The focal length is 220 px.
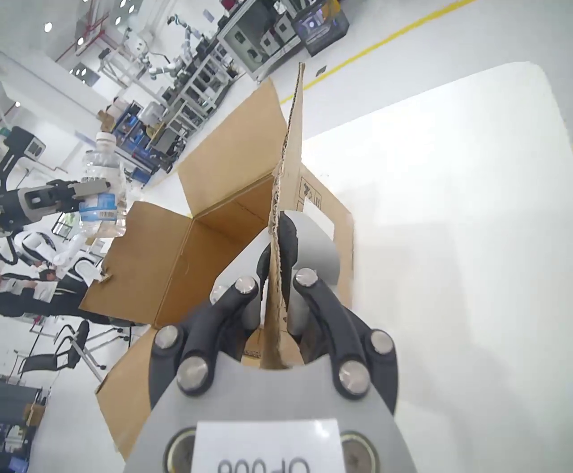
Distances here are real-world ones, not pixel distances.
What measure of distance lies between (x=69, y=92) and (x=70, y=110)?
357 mm

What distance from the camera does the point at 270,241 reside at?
0.375ft

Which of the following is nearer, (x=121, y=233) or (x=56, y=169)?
(x=121, y=233)

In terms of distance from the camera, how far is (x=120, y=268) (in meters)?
0.344

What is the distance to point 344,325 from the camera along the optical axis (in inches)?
2.76

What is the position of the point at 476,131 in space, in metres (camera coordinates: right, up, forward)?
(0.304, 0.152, 0.300)

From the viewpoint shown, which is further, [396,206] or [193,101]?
[193,101]

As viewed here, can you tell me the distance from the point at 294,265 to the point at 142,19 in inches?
241.53

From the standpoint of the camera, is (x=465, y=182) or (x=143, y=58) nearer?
(x=465, y=182)

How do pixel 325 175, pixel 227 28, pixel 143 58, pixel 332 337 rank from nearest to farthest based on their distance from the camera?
pixel 332 337 → pixel 325 175 → pixel 227 28 → pixel 143 58

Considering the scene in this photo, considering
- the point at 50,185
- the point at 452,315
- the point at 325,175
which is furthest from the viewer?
the point at 325,175

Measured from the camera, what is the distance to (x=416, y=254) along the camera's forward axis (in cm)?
28.8

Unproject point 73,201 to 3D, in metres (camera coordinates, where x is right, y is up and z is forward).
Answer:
(-0.315, 0.046, 0.320)

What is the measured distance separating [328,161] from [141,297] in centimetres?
46.8

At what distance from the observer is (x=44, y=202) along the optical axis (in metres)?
0.296

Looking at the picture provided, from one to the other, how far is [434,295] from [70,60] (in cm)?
706.7

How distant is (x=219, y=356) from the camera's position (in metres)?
0.062

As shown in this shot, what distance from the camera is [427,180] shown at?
0.323m

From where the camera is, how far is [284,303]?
0.349 ft

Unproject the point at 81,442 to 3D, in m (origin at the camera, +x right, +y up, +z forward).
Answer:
(-1.776, -1.924, 1.734)

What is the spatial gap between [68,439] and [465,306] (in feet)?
11.444

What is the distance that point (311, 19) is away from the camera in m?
2.129

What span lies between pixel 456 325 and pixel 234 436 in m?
0.283
